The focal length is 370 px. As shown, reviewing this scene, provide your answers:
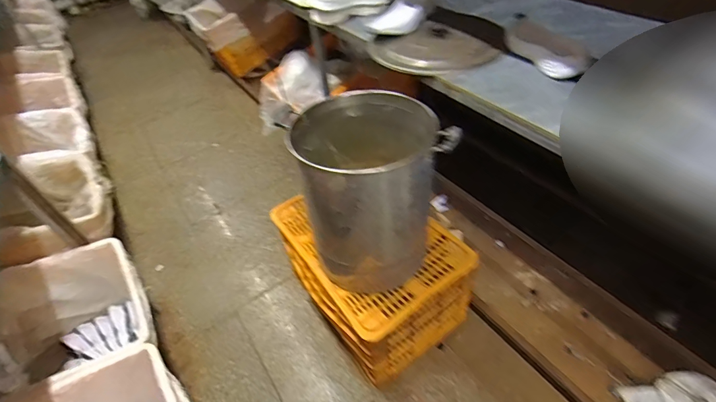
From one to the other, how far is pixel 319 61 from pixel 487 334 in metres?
1.29

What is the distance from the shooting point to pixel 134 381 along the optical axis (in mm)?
1128

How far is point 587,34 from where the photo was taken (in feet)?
4.09

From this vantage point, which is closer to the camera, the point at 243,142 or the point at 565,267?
the point at 565,267

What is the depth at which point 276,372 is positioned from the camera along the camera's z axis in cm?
143.3

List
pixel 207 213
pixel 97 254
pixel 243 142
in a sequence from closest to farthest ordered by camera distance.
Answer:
pixel 97 254 → pixel 207 213 → pixel 243 142

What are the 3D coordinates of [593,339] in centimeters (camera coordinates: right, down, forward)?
(87.5, 51.4, 138.9)

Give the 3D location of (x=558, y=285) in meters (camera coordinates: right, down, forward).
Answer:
(0.824, 0.348, 1.531)

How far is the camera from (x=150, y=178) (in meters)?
2.29

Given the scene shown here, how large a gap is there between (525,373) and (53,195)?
2.04 meters

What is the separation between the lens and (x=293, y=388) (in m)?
1.38

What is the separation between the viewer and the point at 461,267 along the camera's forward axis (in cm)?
120.8

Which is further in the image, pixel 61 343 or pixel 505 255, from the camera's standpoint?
pixel 505 255

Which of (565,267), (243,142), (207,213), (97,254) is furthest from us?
(243,142)

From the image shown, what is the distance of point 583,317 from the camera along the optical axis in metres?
1.44

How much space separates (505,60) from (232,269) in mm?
1449

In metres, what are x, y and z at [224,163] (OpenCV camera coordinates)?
(-0.830, -0.232, 2.320)

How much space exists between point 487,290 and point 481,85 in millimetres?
972

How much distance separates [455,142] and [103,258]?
1.23 m

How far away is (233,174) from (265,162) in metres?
0.20

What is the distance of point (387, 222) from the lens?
0.99m

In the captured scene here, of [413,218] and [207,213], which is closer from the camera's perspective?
[413,218]

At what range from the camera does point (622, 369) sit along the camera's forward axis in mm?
1315
